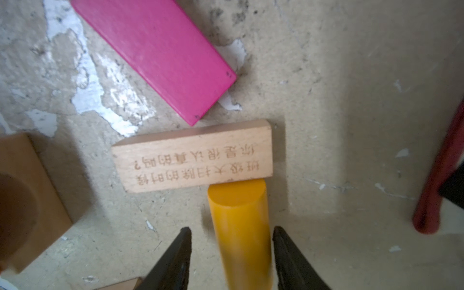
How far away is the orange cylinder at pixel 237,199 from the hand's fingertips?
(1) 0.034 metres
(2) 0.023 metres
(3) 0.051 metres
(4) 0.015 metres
1
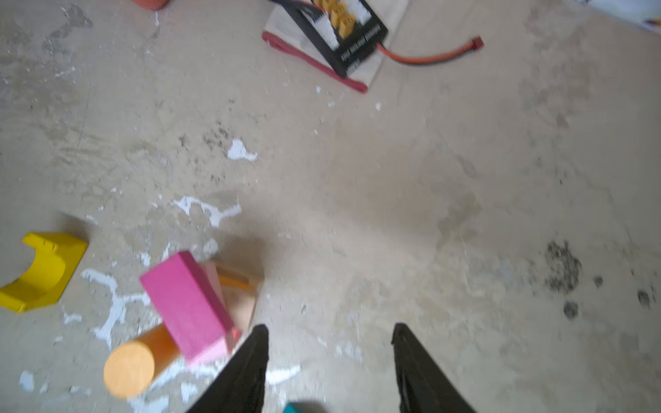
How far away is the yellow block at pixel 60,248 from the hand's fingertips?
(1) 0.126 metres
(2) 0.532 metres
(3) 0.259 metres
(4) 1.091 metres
3
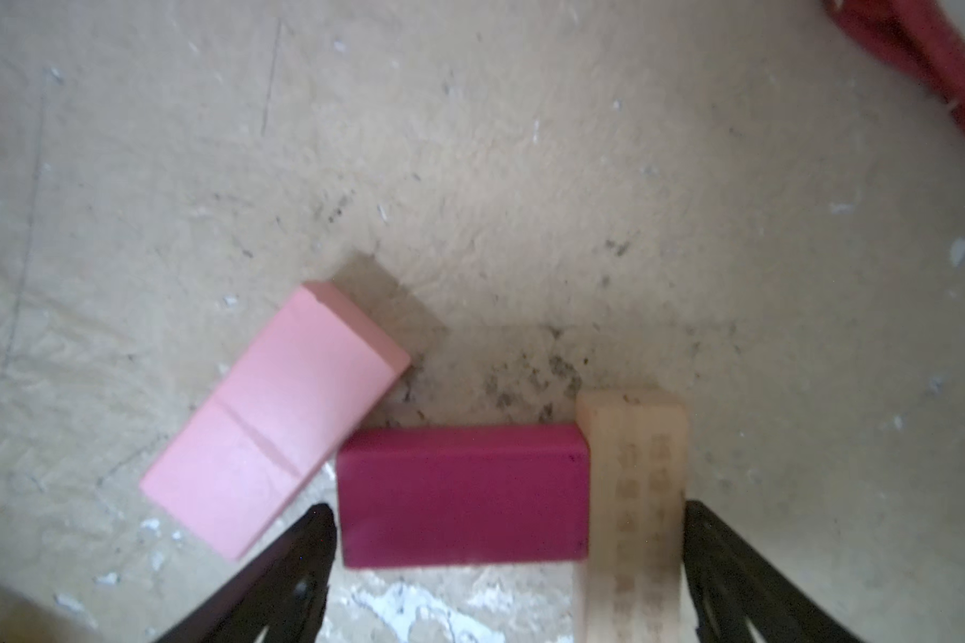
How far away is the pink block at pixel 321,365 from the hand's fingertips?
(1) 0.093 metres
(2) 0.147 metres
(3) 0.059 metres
3
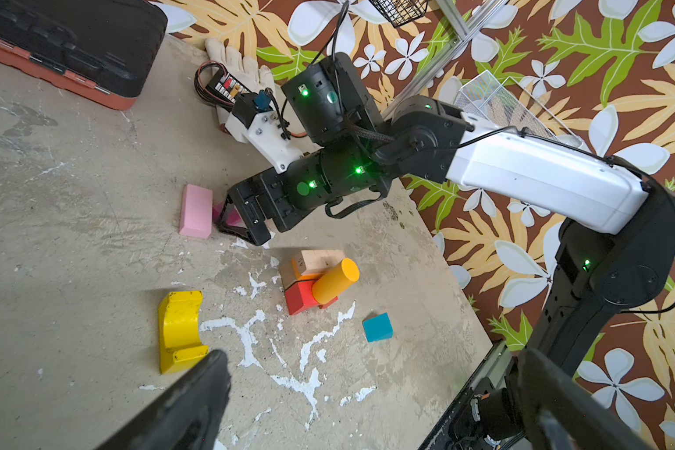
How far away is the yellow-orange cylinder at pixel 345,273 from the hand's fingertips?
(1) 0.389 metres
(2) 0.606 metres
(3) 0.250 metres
3
